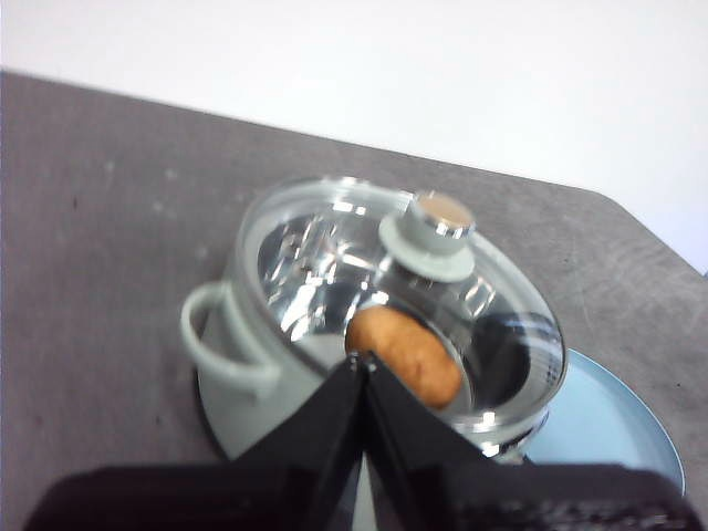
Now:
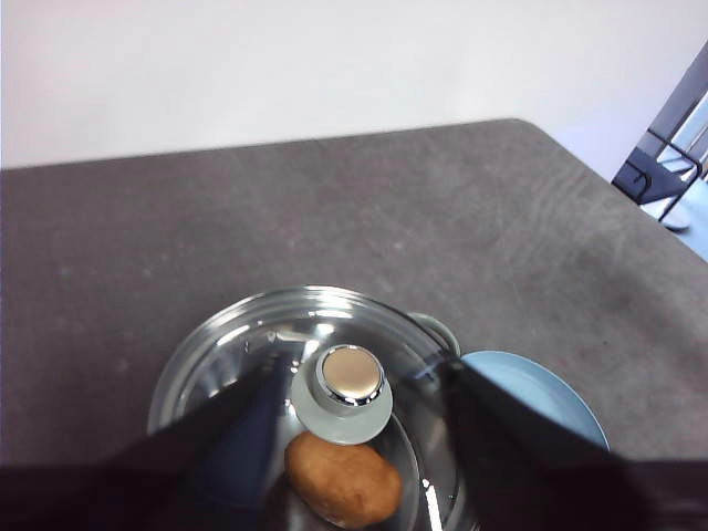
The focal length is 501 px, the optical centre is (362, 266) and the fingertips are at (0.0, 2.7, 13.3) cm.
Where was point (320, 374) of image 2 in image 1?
[417, 207]
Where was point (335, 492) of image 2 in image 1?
[396, 355]
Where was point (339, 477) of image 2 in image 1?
[401, 343]
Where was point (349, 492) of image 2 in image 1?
[409, 359]
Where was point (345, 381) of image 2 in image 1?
[438, 214]
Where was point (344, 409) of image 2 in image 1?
[432, 241]
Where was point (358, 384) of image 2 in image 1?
[451, 221]
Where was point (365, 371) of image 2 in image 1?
[455, 213]
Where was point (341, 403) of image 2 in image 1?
[431, 231]
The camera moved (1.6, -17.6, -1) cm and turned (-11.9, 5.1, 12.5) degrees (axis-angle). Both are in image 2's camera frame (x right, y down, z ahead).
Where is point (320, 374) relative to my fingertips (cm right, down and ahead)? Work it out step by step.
Same point in image 1: (417, 207)
Lens distortion: small
Corrected for the turn = (417, 207) rotated by (11.9, -5.1, -12.5) degrees = (348, 92)
Parallax in y = 92 - 374 = -282 px
Pixels from centre = 92 - 266 = -174 px
Depth = (focal length * move down - pixels from centre * move ahead) / parallax = (501 * (-17.6) - (-174) * (-1)) / (-282) = (-8817.6 - 174) / (-282) = -8991.6 / (-282) = 31.9 cm
Right of the camera = (x - centre x) * depth / focal length = (320 - 362) * 31.9 / 501 = -2.7 cm
Down from the camera = (y - centre y) * depth / focal length = (374 - 266) * 31.9 / 501 = 6.9 cm
Offset = (right, down, depth) - fingertips = (-2.7, 6.9, 31.9) - (0.0, 2.7, 13.3) = (-2.7, 4.2, 18.6) cm
Between the fingers? no
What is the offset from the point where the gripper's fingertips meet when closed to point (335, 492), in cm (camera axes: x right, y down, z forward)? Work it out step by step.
Same point in image 1: (396, 355)
Lens distortion: small
Corrected for the turn = (396, 355) rotated by (11.9, -5.1, -12.5) degrees = (358, 246)
Parallax in y = 246 - 492 = -246 px
Pixels from centre = 246 - 266 = -20 px
Depth = (focal length * move down - pixels from centre * move ahead) / parallax = (501 * (-17.6) - (-20) * (-1)) / (-246) = (-8817.6 - 20) / (-246) = -8837.6 / (-246) = 35.9 cm
Right of the camera = (x - centre x) * depth / focal length = (335 - 362) * 35.9 / 501 = -1.9 cm
Down from the camera = (y - centre y) * depth / focal length = (492 - 266) * 35.9 / 501 = 16.2 cm
Offset = (right, down, depth) - fingertips = (-1.9, 16.2, 35.9) - (0.0, 2.7, 13.3) = (-1.9, 13.5, 22.6) cm
Between the fingers? no
